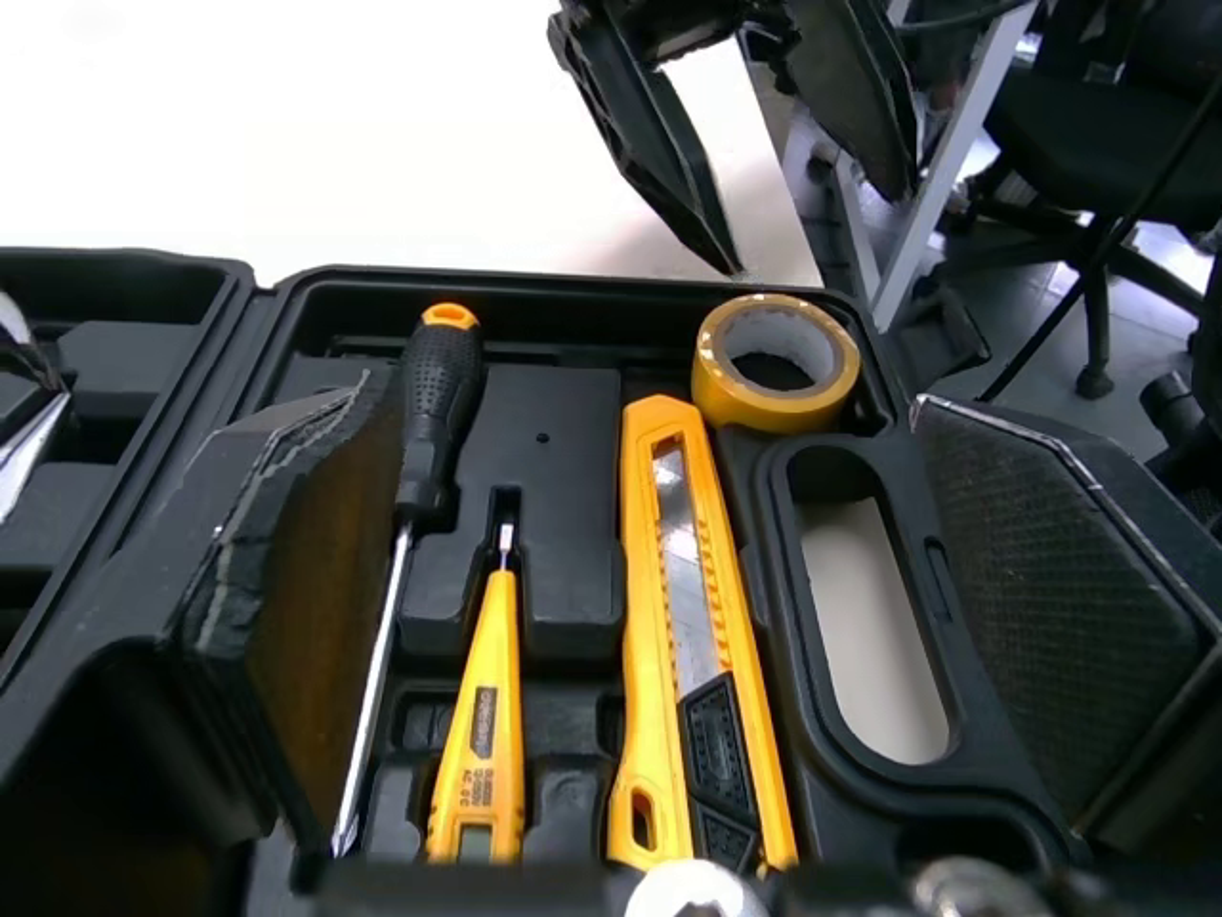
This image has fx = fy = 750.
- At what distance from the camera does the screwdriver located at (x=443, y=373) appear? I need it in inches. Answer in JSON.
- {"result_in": 8.5}
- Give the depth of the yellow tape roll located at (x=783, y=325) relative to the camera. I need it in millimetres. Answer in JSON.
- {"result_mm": 229}
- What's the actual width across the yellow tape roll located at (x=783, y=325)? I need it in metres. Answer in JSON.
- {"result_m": 0.046}
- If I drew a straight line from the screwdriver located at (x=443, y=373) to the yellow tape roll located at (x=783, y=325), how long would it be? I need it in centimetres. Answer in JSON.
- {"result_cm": 10.3}
